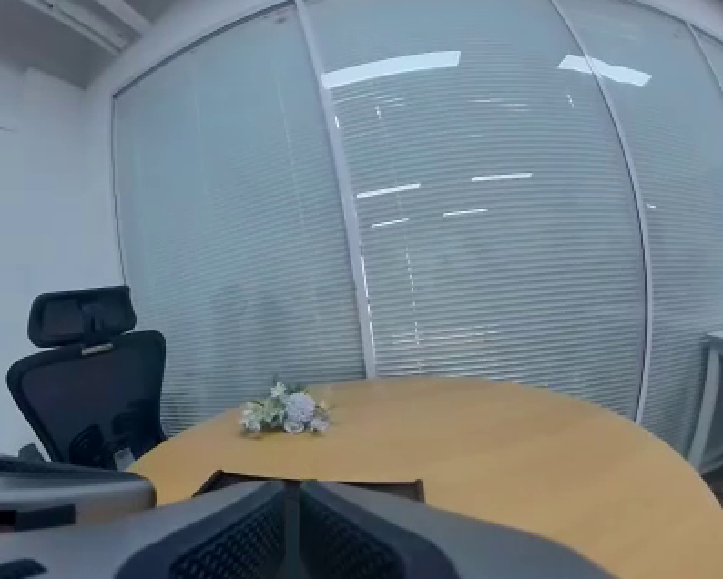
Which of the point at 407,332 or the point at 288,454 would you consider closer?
the point at 288,454

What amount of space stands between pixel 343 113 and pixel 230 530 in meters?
1.110

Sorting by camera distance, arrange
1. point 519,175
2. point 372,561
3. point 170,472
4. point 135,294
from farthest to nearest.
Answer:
point 135,294, point 519,175, point 170,472, point 372,561

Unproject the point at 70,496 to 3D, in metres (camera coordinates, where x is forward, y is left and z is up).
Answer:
(0.052, 0.117, -0.081)

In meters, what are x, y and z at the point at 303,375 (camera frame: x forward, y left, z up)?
(0.928, 0.200, -0.305)

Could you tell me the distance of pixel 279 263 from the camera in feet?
3.089

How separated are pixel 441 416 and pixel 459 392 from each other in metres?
0.155

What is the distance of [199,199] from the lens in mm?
966

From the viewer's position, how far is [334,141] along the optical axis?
928 mm

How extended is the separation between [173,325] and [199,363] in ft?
0.661

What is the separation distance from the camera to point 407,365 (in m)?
0.897

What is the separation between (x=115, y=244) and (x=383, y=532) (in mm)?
1519

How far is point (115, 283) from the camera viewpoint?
3.151ft

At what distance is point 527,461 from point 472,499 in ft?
0.416

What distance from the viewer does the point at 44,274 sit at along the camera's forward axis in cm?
69.8

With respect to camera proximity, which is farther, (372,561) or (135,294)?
(135,294)

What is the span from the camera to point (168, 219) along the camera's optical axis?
0.972 m

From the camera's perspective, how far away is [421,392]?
0.690m

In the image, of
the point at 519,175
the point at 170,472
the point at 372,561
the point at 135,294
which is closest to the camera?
the point at 372,561

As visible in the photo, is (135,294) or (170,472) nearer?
(170,472)

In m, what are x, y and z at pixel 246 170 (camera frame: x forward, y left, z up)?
(0.955, 0.399, 0.458)

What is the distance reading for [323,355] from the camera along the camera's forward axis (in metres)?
0.925

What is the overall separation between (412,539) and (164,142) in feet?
4.751
